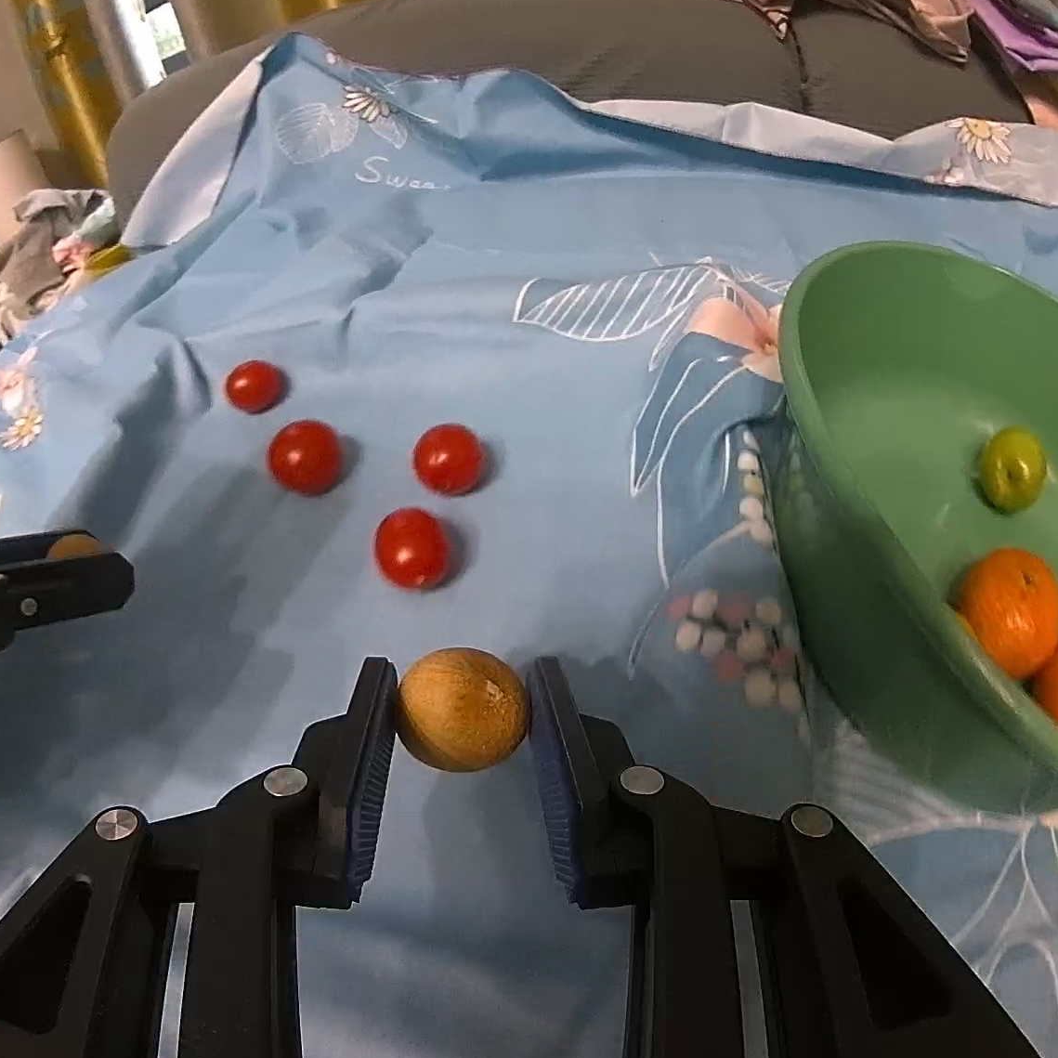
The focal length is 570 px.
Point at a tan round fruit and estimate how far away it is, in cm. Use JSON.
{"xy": [463, 704], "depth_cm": 10.5}
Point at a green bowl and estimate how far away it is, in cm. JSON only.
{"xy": [911, 352], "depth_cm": 16.9}
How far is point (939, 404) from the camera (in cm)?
17.4
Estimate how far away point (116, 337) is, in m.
0.344
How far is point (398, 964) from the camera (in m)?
0.112
